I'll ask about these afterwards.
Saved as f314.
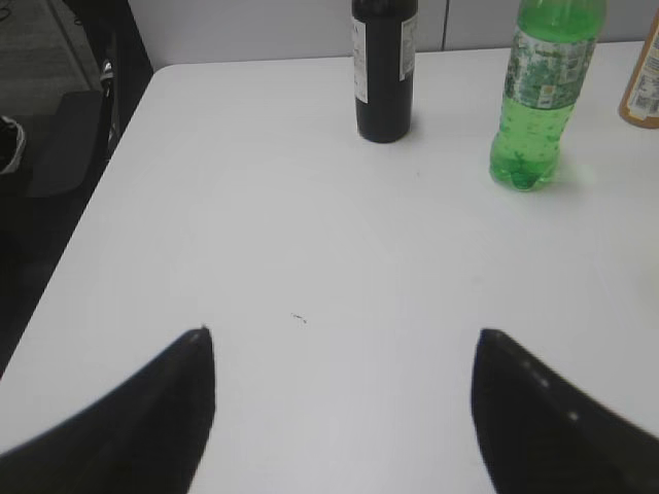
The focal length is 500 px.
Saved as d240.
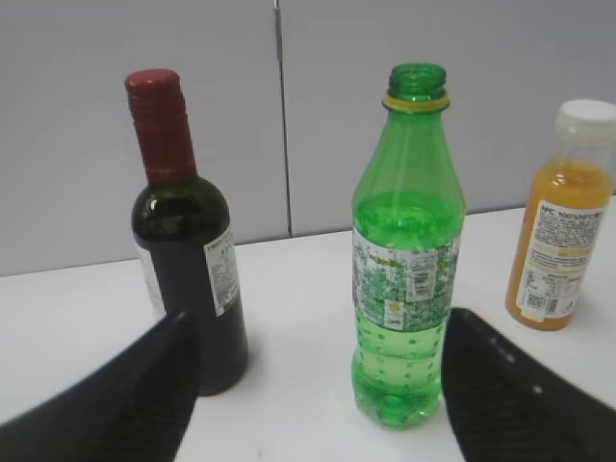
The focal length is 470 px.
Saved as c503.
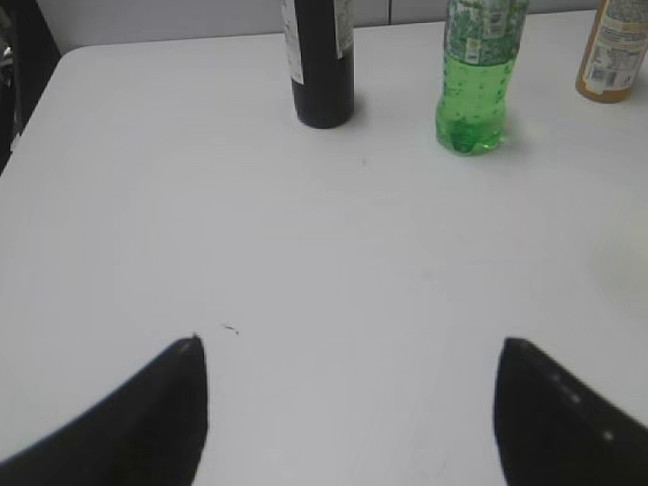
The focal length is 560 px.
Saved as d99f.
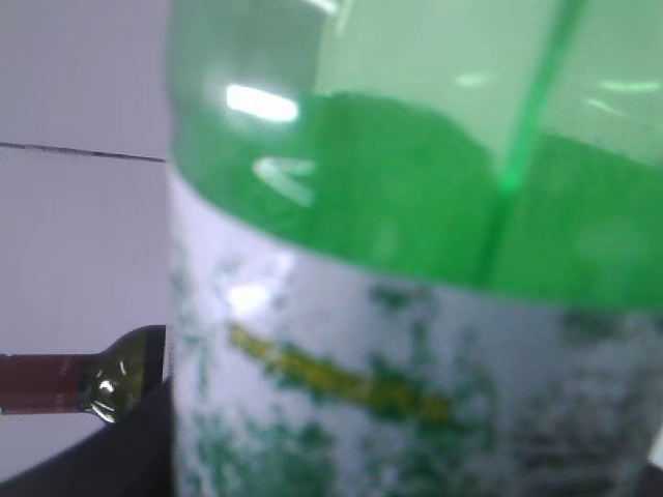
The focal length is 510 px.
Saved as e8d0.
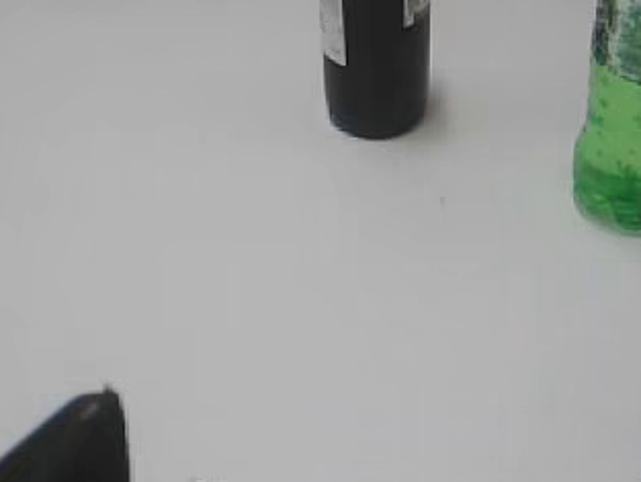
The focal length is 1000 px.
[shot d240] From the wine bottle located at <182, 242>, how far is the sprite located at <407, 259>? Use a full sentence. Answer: The straight-line distance between the wine bottle located at <182, 242> and the sprite located at <407, 259> is 0.126 metres.
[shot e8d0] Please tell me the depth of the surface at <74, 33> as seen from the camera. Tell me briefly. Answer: The surface at <74, 33> sits 0.620 metres from the camera.
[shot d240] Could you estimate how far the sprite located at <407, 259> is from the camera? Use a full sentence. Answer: The image puts the sprite located at <407, 259> at a depth of 0.236 metres.
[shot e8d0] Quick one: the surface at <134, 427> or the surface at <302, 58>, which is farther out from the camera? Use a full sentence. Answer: Checking the surface at <302, 58> against the surface at <134, 427>, the farther from the camera turns out to be the surface at <302, 58>.
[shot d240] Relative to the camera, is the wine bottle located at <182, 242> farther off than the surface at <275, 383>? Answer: no
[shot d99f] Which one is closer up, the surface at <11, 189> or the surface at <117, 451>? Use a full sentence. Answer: Of the surface at <11, 189> and the surface at <117, 451>, the shallower in depth is the surface at <117, 451>.
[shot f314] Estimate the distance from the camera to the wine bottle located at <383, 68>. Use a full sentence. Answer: The image puts the wine bottle located at <383, 68> at a depth of 0.463 metres.
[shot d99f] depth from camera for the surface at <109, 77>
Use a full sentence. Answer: The camera sees the surface at <109, 77> at a depth of 0.359 metres.
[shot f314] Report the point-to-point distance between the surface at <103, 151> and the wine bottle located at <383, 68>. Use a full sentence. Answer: Taking depth into account, the surface at <103, 151> and the wine bottle located at <383, 68> are 0.372 metres apart.
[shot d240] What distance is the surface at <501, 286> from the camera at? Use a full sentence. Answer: The range from the camera to the surface at <501, 286> is 0.426 metres.
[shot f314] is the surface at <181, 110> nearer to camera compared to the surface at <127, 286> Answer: no
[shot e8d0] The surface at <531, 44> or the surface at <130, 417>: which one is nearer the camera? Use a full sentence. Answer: Of the surface at <531, 44> and the surface at <130, 417>, the lower depth value goes to the surface at <130, 417>.
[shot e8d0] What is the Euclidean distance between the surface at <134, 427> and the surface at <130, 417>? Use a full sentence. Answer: The vector from the surface at <134, 427> to the surface at <130, 417> has a length of 0.005 metres.
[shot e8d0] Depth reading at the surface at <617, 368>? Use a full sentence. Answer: The distance between the lens and the surface at <617, 368> is 0.422 metres.
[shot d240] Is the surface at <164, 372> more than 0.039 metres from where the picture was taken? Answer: yes
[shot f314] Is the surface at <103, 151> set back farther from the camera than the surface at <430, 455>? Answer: yes
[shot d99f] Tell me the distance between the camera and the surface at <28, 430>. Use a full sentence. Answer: The camera sees the surface at <28, 430> at a depth of 0.433 metres.
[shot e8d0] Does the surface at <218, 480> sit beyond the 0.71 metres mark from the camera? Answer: no
